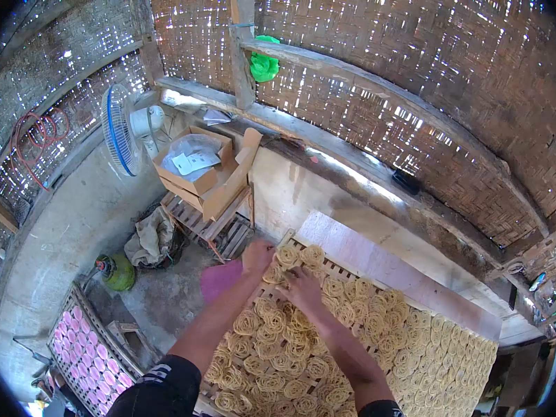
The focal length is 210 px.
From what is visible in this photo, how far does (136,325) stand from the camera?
3.128 feet

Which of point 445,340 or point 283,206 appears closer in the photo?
point 445,340

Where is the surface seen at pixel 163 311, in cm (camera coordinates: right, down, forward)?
(-70.6, 64.0, 106.8)

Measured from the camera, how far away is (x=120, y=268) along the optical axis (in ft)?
3.409

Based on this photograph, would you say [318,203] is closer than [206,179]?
No

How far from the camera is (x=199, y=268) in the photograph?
4.072 feet

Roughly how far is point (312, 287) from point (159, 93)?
1.189m

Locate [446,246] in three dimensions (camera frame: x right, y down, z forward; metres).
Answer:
(0.666, 0.154, 0.643)

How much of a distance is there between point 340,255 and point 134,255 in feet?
4.034

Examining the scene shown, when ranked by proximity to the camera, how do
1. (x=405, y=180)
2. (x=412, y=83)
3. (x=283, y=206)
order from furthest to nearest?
1. (x=283, y=206)
2. (x=405, y=180)
3. (x=412, y=83)

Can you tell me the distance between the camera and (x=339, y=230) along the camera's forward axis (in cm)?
70.3

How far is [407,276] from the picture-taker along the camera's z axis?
0.627 m

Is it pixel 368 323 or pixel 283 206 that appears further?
pixel 283 206

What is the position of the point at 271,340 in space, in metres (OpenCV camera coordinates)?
(-0.019, 0.357, 0.497)

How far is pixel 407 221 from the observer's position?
690mm

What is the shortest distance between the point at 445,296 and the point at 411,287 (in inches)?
7.14

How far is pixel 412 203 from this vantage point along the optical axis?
0.633 metres

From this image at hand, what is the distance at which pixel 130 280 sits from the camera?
1.051 meters

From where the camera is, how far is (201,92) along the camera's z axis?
0.810 meters

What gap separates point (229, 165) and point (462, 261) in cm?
107.1

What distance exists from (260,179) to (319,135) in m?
0.379

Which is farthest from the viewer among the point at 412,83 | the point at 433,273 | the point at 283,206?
the point at 283,206

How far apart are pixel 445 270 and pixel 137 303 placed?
169.9cm
